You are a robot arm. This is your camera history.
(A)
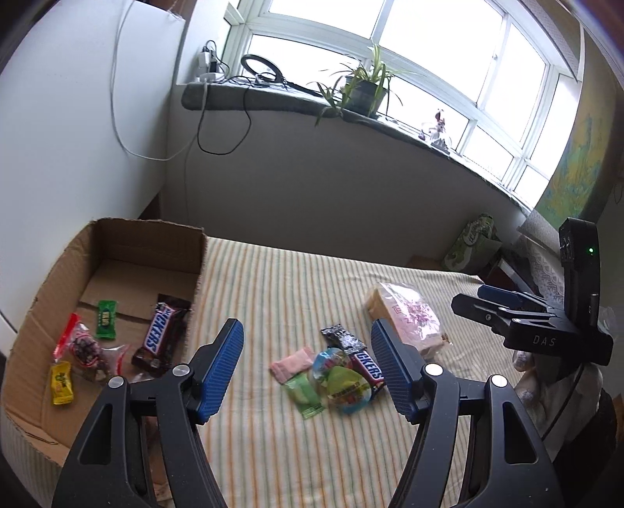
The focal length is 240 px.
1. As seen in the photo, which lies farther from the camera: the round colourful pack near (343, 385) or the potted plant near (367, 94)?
the potted plant
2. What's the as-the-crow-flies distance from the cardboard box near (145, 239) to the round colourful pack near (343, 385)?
approximately 27.0 centimetres
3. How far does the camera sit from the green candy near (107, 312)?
approximately 18.4 centimetres
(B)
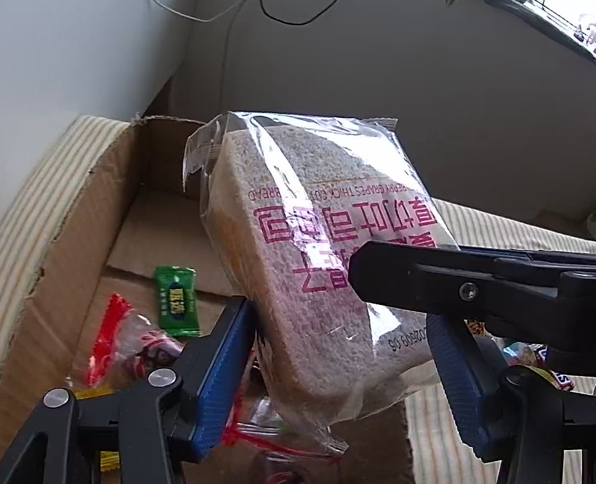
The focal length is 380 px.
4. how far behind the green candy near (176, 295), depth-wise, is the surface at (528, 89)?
approximately 39.5 centimetres
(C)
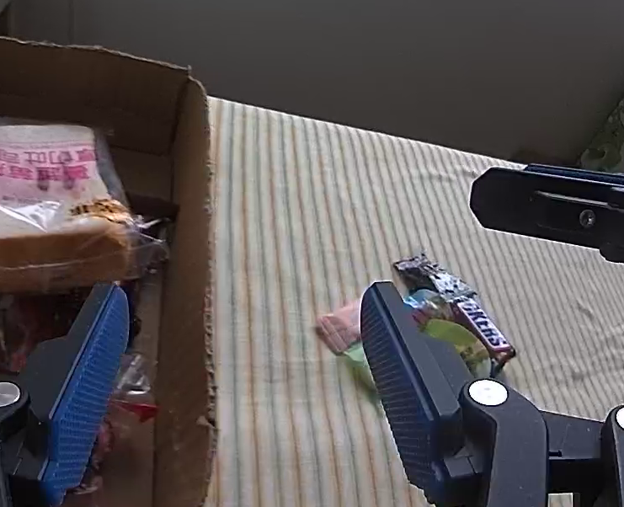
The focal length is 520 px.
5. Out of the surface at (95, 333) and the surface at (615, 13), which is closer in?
the surface at (95, 333)
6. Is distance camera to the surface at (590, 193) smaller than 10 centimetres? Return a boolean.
false
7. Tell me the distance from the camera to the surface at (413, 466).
approximately 8.5 centimetres
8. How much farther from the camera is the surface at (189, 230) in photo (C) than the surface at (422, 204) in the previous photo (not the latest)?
9.4 centimetres
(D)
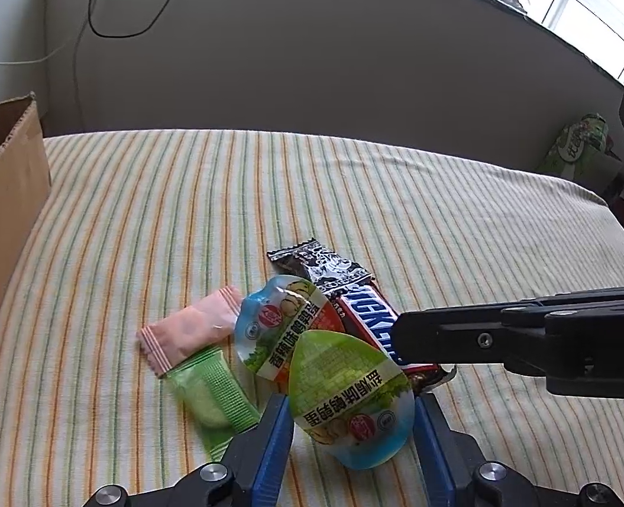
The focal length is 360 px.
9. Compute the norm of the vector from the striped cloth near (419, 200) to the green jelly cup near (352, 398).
approximately 17.4 centimetres
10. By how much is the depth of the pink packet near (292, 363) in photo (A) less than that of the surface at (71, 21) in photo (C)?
42.5 centimetres
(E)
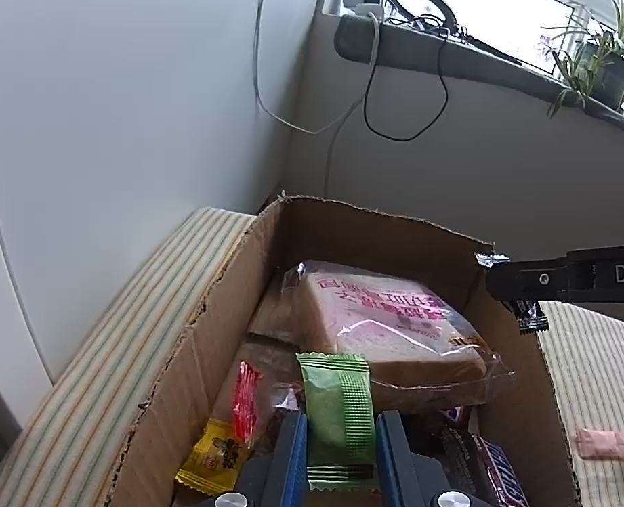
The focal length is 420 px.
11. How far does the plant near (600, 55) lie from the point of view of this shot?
approximately 53.7 centimetres
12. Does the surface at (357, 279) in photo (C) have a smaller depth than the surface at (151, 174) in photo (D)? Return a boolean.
false
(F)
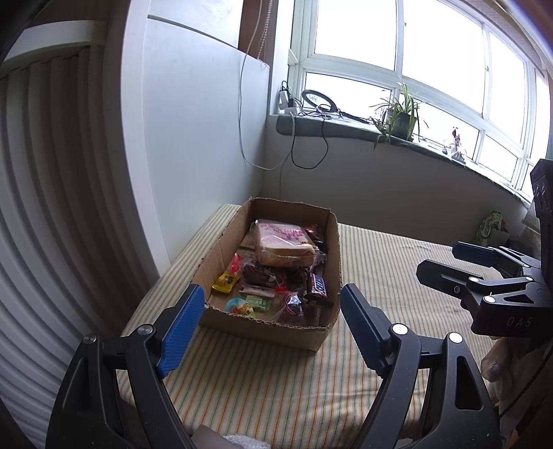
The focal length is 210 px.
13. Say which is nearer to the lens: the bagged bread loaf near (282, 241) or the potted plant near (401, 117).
the bagged bread loaf
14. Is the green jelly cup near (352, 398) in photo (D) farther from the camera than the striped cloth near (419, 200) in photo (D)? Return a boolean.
false
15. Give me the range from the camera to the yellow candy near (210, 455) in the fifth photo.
approximately 16.7 centimetres
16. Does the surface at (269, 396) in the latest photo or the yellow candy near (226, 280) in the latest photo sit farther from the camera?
the yellow candy near (226, 280) in the latest photo
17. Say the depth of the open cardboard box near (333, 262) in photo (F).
approximately 30.2 centimetres
